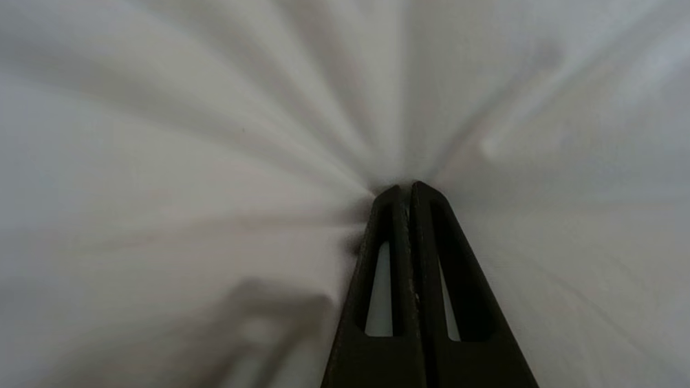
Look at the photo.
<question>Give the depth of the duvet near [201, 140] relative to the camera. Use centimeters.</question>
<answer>14 cm.</answer>
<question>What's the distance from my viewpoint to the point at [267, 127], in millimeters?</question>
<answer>145 mm.</answer>
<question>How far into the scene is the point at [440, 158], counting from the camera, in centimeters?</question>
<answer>14 cm.</answer>
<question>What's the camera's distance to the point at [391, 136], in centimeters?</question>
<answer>14 cm.</answer>
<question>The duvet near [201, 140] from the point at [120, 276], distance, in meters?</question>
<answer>0.05 m.</answer>
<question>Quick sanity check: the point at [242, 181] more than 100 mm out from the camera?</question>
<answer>Yes.</answer>
